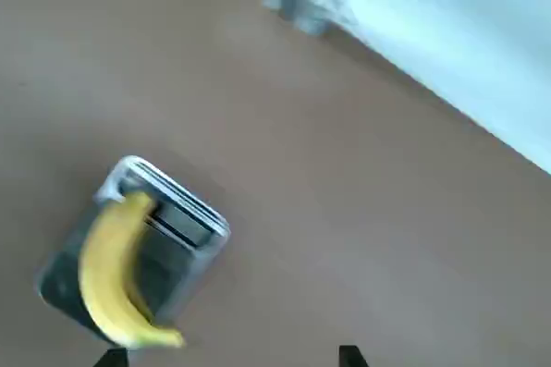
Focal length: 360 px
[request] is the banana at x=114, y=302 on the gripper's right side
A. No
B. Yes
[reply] A
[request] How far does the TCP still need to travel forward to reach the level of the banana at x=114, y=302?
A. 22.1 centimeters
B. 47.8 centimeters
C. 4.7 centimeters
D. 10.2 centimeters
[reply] A
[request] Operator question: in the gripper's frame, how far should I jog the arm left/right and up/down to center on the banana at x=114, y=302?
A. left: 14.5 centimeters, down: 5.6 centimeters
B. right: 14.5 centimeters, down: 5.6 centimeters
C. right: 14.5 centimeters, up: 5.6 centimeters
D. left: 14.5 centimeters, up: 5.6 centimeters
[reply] A
